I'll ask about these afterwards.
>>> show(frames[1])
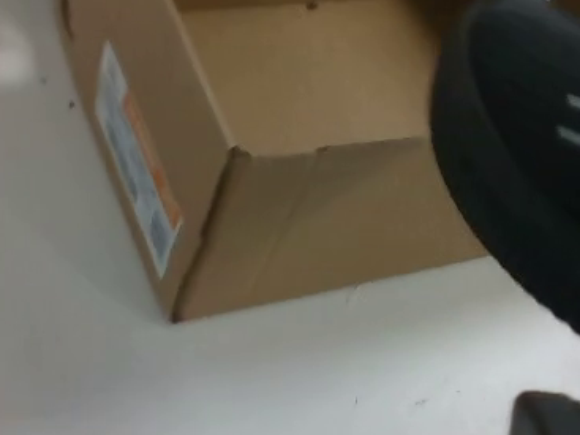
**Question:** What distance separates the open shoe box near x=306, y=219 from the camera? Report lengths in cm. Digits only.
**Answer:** 41.2

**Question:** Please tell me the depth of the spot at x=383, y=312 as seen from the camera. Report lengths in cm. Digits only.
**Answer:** 49.1

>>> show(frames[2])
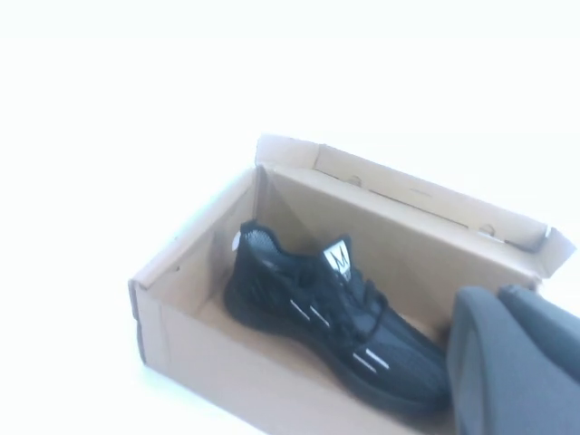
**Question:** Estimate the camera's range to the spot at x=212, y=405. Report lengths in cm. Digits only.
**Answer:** 51.8

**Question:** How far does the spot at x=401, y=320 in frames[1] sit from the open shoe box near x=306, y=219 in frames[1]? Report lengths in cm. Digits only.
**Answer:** 10.7

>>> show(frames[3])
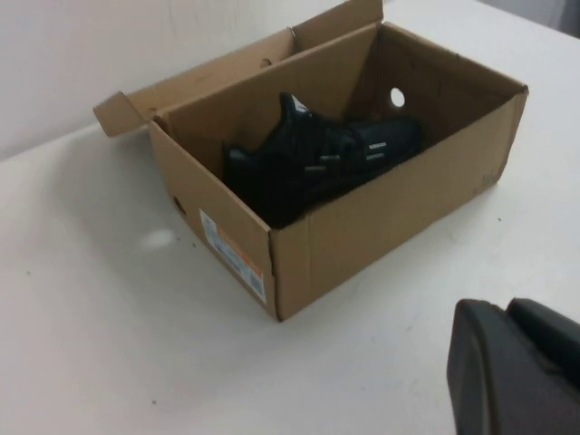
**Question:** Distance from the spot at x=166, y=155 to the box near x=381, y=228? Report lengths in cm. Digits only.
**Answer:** 22.1

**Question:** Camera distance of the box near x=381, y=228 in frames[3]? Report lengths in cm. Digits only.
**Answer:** 50.7

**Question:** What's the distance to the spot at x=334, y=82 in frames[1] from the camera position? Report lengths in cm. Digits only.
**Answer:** 57.9

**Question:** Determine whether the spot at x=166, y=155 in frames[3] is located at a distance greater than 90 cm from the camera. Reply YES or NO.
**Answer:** NO

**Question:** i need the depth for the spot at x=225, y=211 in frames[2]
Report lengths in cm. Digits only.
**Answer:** 54.4

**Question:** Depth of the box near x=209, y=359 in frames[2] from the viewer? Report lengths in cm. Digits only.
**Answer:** 47.9

